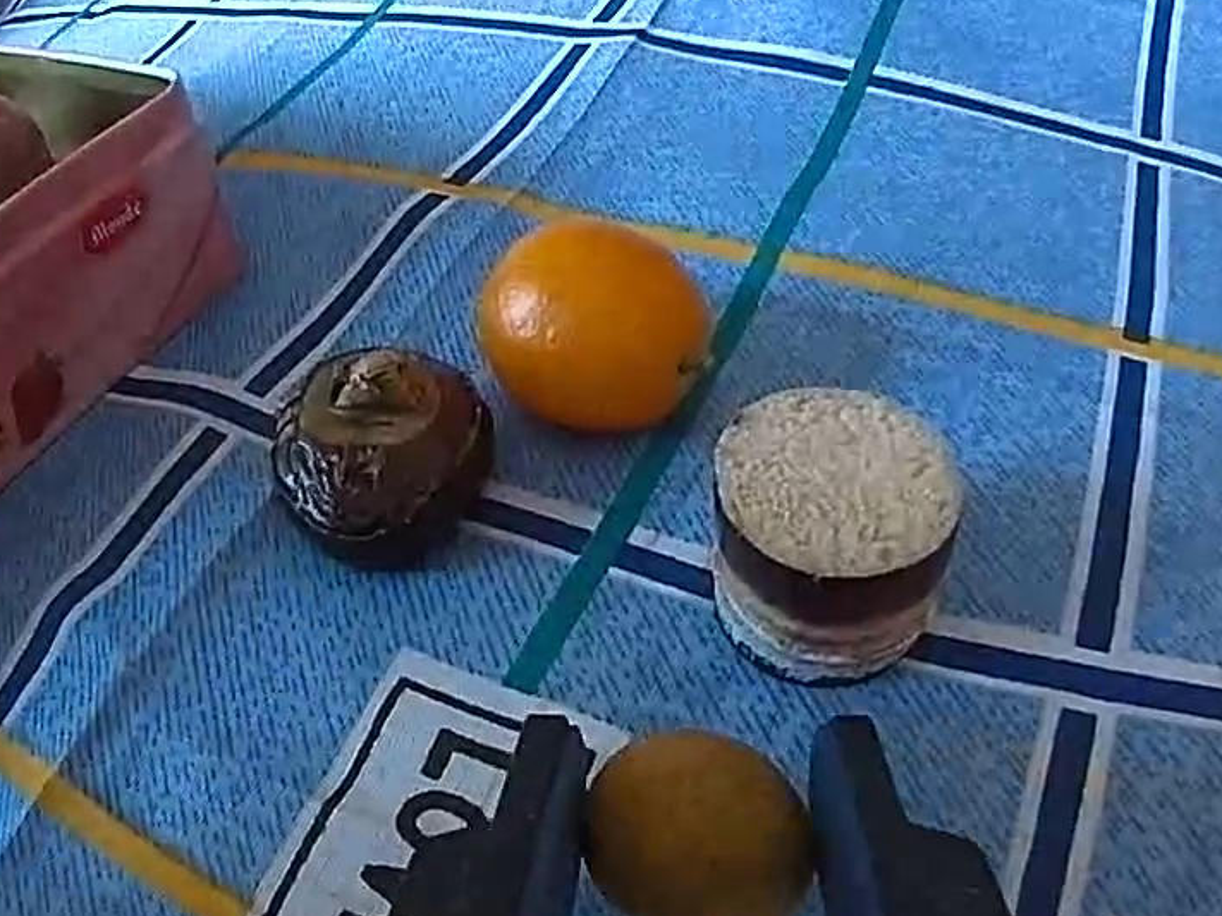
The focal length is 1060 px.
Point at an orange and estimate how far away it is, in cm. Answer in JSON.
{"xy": [593, 325], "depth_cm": 16.8}
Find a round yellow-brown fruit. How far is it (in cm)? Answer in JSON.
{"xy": [698, 830], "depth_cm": 10.7}
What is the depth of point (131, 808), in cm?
13.0
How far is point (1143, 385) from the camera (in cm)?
18.7
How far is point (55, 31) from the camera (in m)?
0.34
